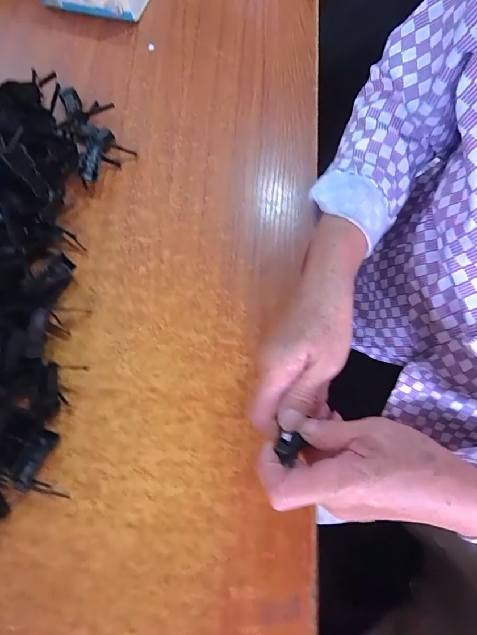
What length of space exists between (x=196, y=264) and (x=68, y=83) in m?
0.303

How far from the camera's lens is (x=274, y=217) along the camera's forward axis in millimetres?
387

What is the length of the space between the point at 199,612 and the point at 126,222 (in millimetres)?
361

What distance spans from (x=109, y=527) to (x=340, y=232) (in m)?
0.310

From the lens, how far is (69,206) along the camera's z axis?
0.402 m

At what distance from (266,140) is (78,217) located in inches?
8.88

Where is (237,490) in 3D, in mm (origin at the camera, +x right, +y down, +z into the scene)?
(0, 147, 321)

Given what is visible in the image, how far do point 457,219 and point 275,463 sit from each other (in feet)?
0.714

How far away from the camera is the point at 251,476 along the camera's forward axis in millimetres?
322

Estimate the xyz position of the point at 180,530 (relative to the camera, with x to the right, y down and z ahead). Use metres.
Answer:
(-0.047, 0.178, 0.316)

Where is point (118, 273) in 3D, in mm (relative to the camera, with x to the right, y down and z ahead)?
(-122, -47, 379)

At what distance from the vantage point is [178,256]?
1.246 feet

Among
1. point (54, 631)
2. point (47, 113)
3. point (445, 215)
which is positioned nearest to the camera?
point (445, 215)

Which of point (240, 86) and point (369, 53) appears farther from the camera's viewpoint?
point (369, 53)

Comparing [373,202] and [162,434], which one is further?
[162,434]

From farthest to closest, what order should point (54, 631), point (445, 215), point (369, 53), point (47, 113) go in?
point (369, 53) > point (47, 113) > point (54, 631) > point (445, 215)

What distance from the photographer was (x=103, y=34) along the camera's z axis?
0.463 metres

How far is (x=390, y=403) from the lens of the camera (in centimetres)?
39.8

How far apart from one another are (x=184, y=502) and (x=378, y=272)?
0.965 feet

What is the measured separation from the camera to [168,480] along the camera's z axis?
32.8 centimetres

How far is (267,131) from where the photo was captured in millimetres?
415

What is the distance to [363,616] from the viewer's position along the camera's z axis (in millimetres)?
665

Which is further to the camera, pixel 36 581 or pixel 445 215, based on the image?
pixel 36 581
